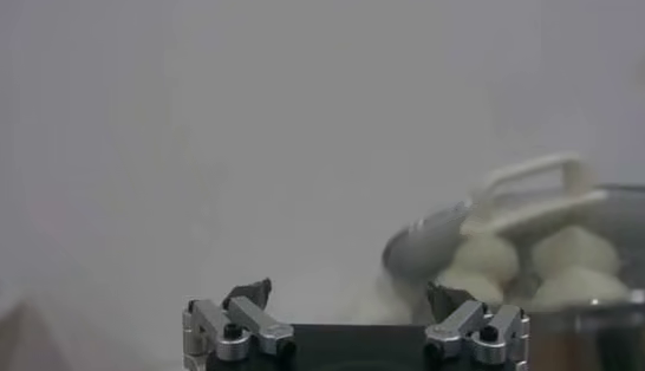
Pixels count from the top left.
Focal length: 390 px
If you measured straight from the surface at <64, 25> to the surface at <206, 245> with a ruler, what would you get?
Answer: 37.2 cm.
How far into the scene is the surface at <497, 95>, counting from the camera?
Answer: 68.5 cm.
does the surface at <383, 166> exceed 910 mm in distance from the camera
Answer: No.
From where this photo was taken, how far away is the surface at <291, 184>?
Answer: 63.6 cm.
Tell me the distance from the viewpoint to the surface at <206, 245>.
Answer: 62.8 cm.
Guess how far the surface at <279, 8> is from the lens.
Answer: 59.7 cm.
